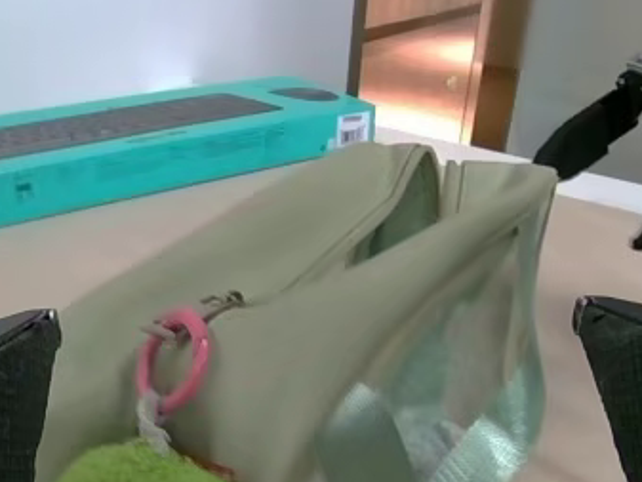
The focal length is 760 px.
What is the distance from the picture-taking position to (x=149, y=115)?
0.72 m

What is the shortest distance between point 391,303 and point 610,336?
0.11 metres

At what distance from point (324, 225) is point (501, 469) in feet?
0.35

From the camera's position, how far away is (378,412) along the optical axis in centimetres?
17.5

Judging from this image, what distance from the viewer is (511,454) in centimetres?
26.8

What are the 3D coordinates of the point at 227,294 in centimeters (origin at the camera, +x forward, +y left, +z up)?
(21.5, 2.7, -1.5)

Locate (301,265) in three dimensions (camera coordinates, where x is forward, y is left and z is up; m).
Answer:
(0.250, 0.006, -0.008)

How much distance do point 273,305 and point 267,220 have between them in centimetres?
8.0

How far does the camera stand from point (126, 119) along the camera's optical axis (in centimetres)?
70.4

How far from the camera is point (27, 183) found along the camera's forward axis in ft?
1.86

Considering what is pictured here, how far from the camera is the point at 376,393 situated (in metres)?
0.18

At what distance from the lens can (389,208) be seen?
0.28m

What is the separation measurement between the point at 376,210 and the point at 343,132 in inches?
20.43

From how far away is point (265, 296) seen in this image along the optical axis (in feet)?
0.72

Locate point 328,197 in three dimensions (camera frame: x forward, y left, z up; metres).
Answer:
(0.288, -0.003, 0.016)

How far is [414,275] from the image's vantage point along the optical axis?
0.725 feet
